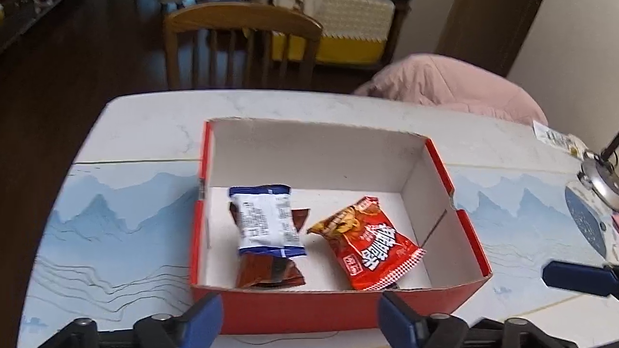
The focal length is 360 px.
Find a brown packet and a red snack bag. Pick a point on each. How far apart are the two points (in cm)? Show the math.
Brown packet: at (269, 275), depth ~ 36.1 cm
Red snack bag: at (370, 251), depth ~ 38.7 cm
Gap in the image plane ~ 11.0 cm
Depth gap = 38.7 - 36.1 = 2.6 cm
Distance = sqrt(gap in the image plane**2 + depth gap**2) = sqrt(11.0**2 + 2.6**2) = 11.3 cm
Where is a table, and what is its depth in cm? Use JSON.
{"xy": [123, 133], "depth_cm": 51.2}
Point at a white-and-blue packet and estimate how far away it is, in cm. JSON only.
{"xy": [268, 224], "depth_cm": 34.5}
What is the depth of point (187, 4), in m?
2.832
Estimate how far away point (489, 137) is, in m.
0.698
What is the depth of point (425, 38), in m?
2.096
